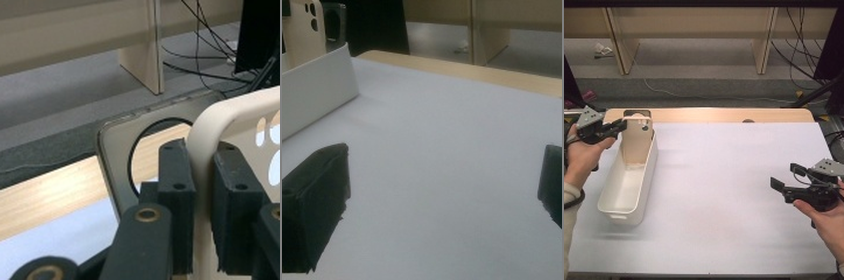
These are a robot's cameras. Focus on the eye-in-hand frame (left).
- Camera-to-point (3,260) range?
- Roughly 0.28 m from the viewpoint.
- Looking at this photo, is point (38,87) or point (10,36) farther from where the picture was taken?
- My answer is point (38,87).
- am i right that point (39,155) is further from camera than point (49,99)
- No
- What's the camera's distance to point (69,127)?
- 1.71 m, roughly.
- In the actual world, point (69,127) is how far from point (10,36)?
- Close to 0.52 m.
